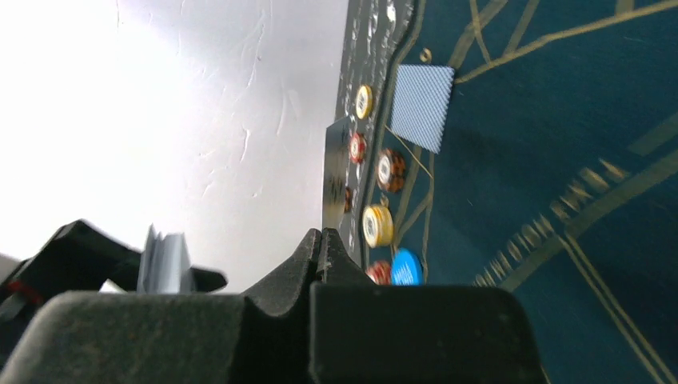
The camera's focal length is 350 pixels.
The surface at (428, 97) or the surface at (137, 348): which one is farther away from the camera? the surface at (428, 97)
How far away from the viewer does the surface at (81, 97) sit? Around 19.7 inches.
Find the distance between the surface at (262, 102) and the camera. Looks like 22.2 inches.
